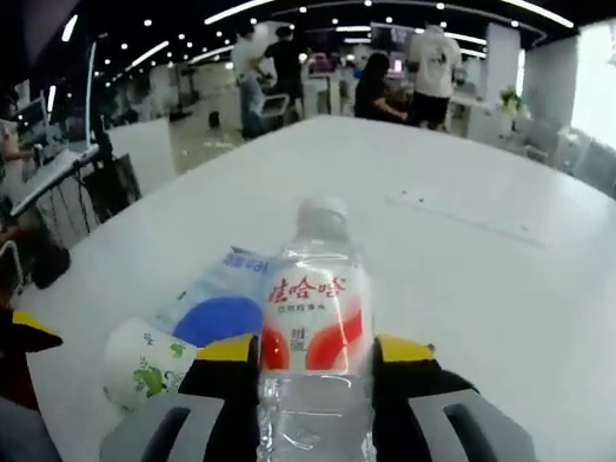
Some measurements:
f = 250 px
* **the white table at pixel column 498, row 270 depth:** 0.24 meters.
* **pixel column 320, row 111 / pixel column 365, row 94 distance:** 1.35 meters.
* **the wipes pack at pixel column 216, row 305 depth estimate:** 0.22 meters.
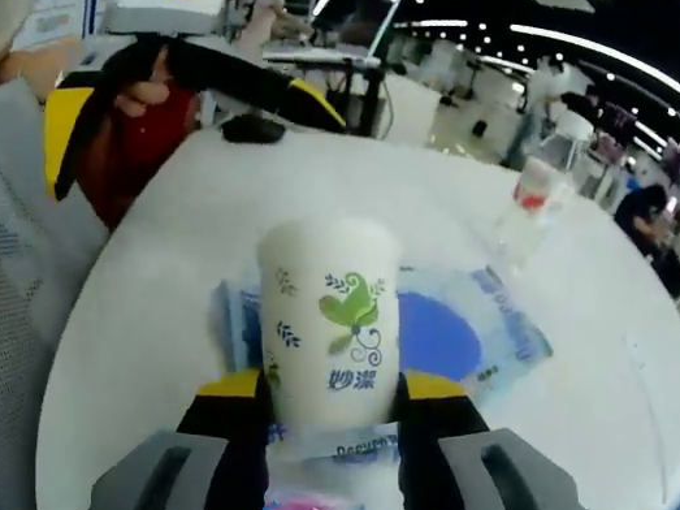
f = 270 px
* **pixel column 507, row 362 depth:** 0.15 meters.
* **the white table at pixel column 156, row 323 / the paper cup at pixel column 329, row 323 distance:** 0.13 meters.
* **the paper cup at pixel column 329, row 323 depth estimate:** 0.09 meters.
